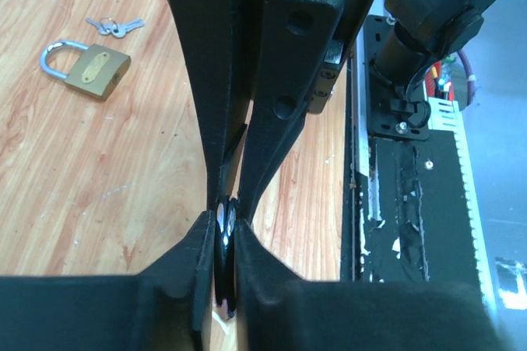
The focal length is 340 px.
> Please report the distance between the fingertips and the brass padlock at (97, 71).
313 millimetres.
